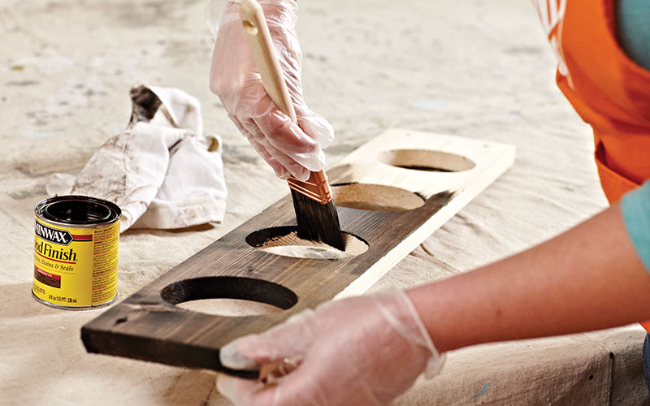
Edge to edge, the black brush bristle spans 3.7 centimeters.
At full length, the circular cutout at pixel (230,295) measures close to 9.7 centimeters.
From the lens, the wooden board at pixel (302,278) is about 79.8 centimeters away.
